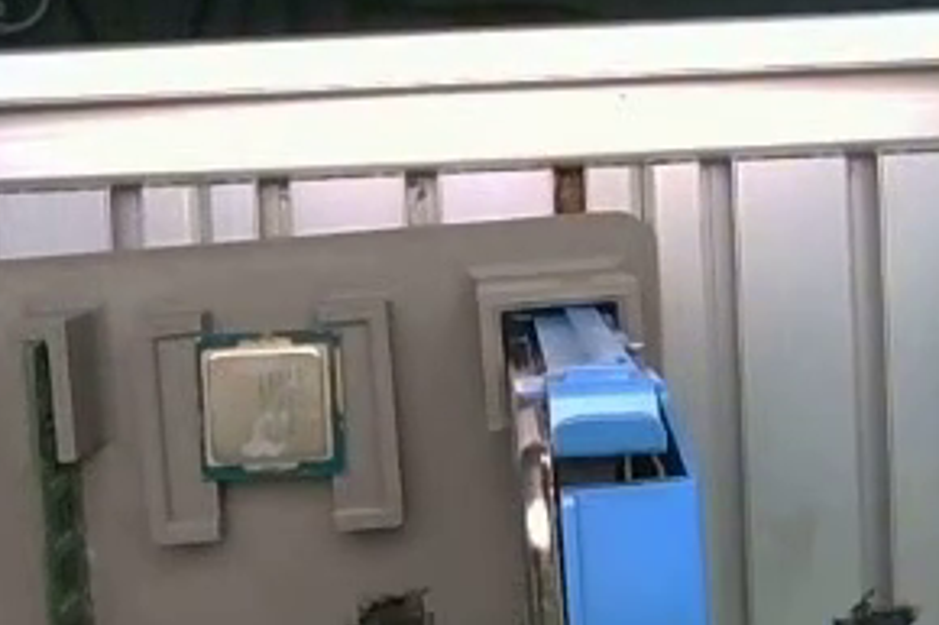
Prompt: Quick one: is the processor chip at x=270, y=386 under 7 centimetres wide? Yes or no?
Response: yes

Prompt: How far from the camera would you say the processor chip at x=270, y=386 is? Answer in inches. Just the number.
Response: 12.8

